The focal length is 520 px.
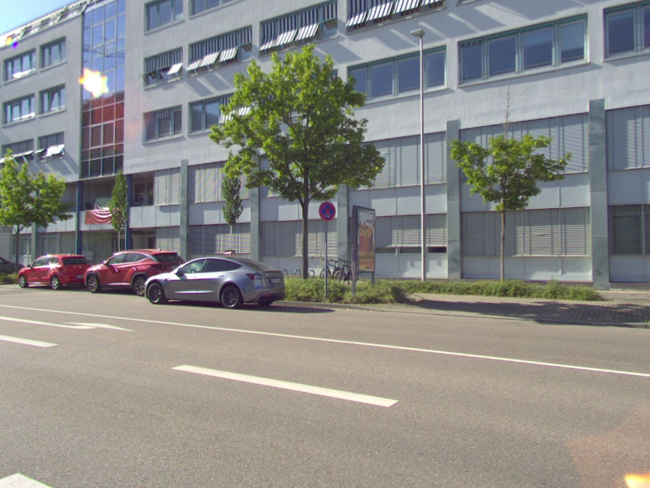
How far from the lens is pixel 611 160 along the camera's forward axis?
20039 mm

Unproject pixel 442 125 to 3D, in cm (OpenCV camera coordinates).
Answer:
(510, -505, 2314)

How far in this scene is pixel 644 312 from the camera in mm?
13937

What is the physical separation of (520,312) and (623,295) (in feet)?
20.9

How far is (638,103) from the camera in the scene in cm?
1957

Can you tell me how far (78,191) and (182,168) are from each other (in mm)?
10579

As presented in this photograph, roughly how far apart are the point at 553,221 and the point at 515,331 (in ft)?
39.4

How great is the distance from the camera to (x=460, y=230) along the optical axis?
22658 mm

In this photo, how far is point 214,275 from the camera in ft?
48.6

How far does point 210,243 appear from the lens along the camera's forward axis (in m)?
30.1

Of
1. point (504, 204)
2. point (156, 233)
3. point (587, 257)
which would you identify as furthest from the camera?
point (156, 233)

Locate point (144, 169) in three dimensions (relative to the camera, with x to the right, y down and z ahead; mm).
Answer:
(-11609, -4669, 32759)

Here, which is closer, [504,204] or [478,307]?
[478,307]

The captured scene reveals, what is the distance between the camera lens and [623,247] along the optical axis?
20246 millimetres

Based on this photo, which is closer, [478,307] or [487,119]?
[478,307]

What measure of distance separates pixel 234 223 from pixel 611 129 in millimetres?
15799

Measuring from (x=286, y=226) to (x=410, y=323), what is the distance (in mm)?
16335

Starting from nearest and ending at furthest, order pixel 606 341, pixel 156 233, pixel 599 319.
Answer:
1. pixel 606 341
2. pixel 599 319
3. pixel 156 233

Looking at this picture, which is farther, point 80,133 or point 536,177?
point 80,133

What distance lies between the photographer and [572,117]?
20.7 metres

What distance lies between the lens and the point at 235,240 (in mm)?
29252

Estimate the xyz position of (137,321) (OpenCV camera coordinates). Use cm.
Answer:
(-410, 165, 1121)

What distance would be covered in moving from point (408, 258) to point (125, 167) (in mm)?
20273
